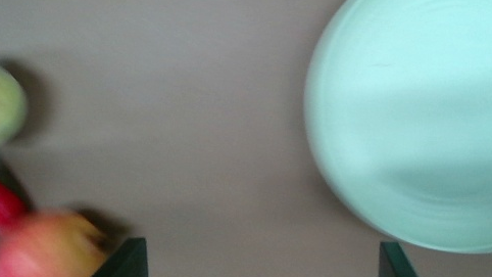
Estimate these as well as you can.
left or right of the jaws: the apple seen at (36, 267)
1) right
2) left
2)
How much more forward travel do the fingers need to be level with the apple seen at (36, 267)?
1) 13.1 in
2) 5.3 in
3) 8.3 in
2)
